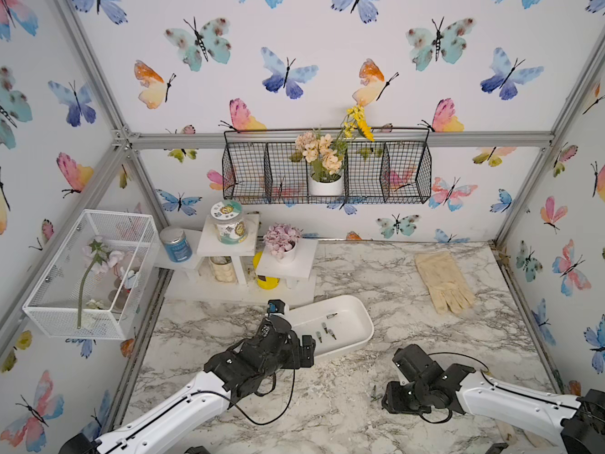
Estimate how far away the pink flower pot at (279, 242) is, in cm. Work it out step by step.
Edge pixels: (263, 237), (295, 246)
Real size ≈ 8.9 cm
Size in the image = √((295 − 263)² + (246 − 237)²) = 33 px
Focal length ≈ 340 px
Distance from the camera = focal length × real size / size in the image = 340 × 8.9 / 33 = 91.7 cm
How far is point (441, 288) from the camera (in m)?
1.094
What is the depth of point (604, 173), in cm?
80.6
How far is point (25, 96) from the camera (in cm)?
67.4
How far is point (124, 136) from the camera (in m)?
0.925
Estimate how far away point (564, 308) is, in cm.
102.0
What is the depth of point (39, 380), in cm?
70.1
